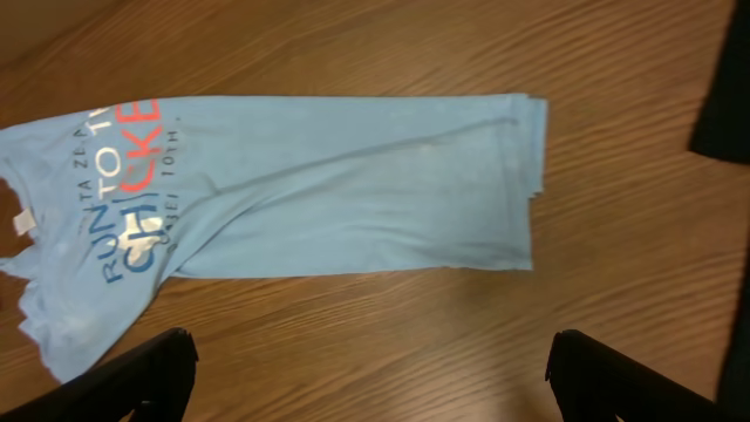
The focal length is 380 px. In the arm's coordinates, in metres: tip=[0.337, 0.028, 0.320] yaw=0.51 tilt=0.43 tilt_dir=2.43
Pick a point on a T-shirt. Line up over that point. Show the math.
T-shirt: pixel (193, 186)
Going straight down, the gripper lands at: (420, 234)
Offset right in the picture ≈ -0.282 m
Offset up in the picture ≈ 0.053 m
Picture right, in the arm's axes = (cos(yaw), sin(yaw)) = (cos(0.51), sin(0.51)) = (0.873, 0.488)
Picture up, in the arm's axes = (-sin(yaw), cos(yaw)) = (-0.488, 0.873)
Move = offset right × picture right + offset up × picture up = -0.282 × (0.873, 0.488) + 0.053 × (-0.488, 0.873) = (-0.272, -0.091) m
Goal = tip + move = (0.337, 0.028) + (-0.272, -0.091) = (0.065, -0.063) m
Length of the move = √((-0.272)² + (-0.091)²) = 0.287 m
Lined up to begin with (within 0.02 m)? 0.287 ≥ 0.02, so no
